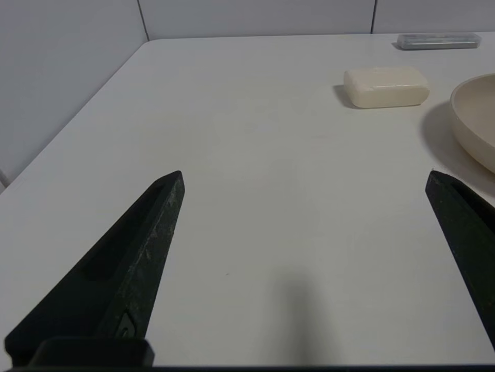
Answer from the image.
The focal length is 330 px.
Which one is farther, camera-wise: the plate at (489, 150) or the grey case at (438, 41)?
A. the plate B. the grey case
B

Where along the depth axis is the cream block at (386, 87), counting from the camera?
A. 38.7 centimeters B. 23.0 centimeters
A

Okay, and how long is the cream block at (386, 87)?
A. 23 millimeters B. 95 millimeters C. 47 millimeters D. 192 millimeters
B

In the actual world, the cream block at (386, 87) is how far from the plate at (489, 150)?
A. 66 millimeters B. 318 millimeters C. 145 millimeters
C

